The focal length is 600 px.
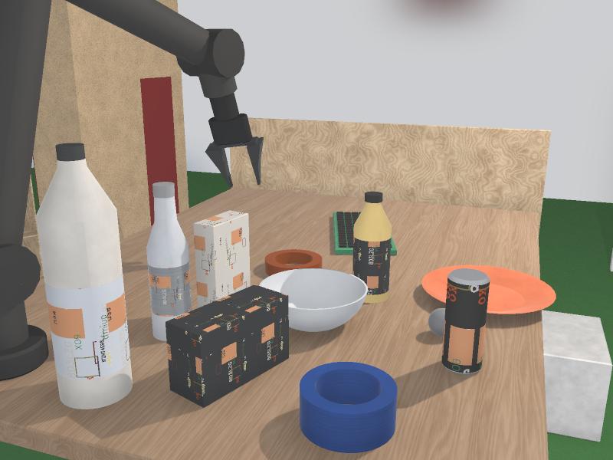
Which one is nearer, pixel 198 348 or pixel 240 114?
pixel 198 348

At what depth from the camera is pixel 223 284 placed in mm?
914

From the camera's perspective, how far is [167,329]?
0.737 metres

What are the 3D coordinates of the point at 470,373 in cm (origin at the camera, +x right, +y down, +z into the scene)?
(21.8, 19.1, 80.0)

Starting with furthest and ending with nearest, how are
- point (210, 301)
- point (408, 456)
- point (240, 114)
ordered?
point (240, 114), point (210, 301), point (408, 456)

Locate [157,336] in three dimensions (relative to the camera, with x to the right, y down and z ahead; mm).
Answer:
(-222, 158, 897)

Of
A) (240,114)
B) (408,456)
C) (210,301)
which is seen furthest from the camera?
(240,114)

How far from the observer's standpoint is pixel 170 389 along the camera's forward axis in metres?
0.762

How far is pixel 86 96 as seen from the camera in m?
1.999

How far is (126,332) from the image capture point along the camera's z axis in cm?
74.6

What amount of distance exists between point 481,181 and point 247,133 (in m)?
0.785

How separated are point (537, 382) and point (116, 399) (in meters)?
0.535

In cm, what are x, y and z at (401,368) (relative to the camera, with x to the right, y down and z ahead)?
(12.9, 18.8, 81.8)

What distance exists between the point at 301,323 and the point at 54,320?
339 millimetres

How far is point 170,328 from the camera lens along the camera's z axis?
733 millimetres

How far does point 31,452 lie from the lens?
1840mm

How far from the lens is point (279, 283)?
3.278ft

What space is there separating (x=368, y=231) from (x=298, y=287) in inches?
5.92

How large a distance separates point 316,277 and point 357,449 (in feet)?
1.340

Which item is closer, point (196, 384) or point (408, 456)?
point (408, 456)

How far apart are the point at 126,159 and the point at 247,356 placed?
1635mm

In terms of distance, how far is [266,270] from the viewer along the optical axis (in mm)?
1161

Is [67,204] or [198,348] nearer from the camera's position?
[67,204]
